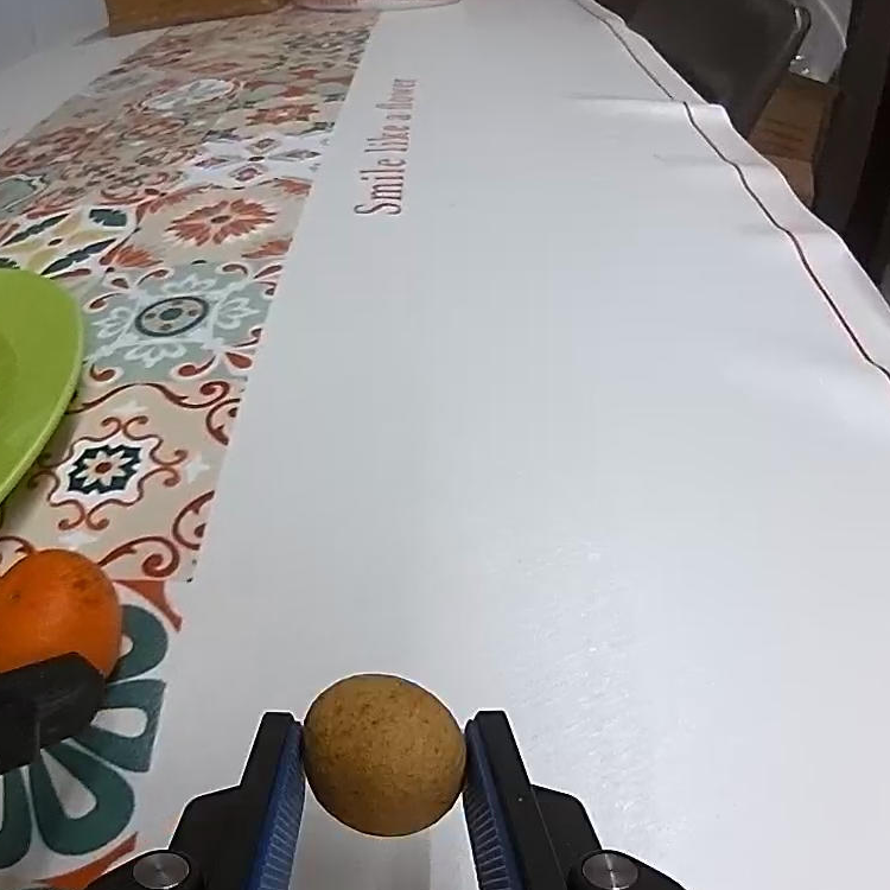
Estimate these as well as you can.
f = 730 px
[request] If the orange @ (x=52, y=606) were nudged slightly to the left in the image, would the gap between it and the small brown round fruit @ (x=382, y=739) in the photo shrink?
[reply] no
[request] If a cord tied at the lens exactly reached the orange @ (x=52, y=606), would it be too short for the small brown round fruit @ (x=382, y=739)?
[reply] no
